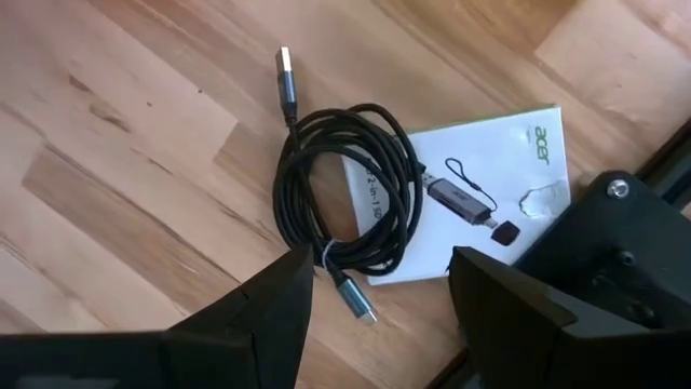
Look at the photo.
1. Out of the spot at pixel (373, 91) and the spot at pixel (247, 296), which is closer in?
The spot at pixel (247, 296).
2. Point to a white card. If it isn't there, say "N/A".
(474, 162)
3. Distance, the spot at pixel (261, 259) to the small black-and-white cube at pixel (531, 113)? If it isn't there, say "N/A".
N/A
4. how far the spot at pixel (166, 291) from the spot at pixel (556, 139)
roughly 10.3 in
